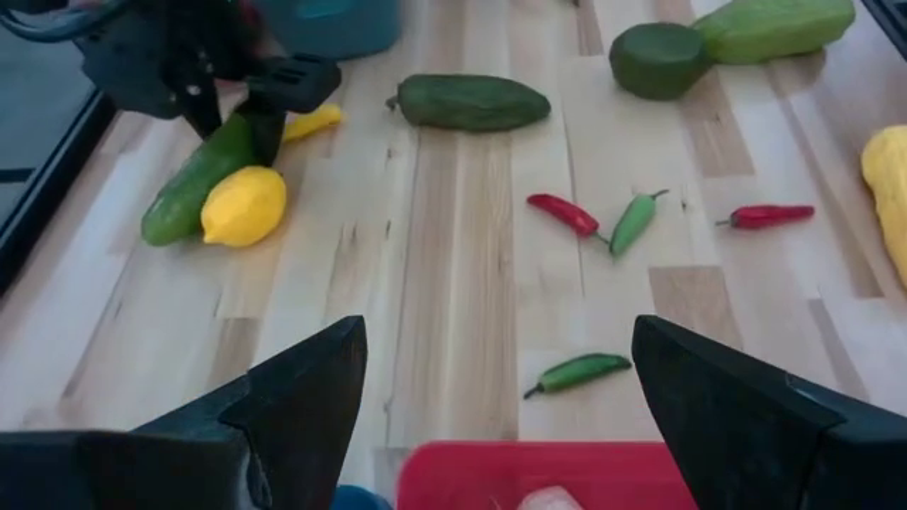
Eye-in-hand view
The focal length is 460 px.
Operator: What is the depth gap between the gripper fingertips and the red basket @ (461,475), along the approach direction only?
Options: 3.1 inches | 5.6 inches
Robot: 3.1 inches
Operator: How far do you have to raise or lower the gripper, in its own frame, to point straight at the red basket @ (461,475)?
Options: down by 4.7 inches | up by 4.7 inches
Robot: down by 4.7 inches
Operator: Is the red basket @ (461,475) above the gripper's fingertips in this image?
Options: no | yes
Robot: no
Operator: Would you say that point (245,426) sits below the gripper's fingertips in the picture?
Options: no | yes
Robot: yes
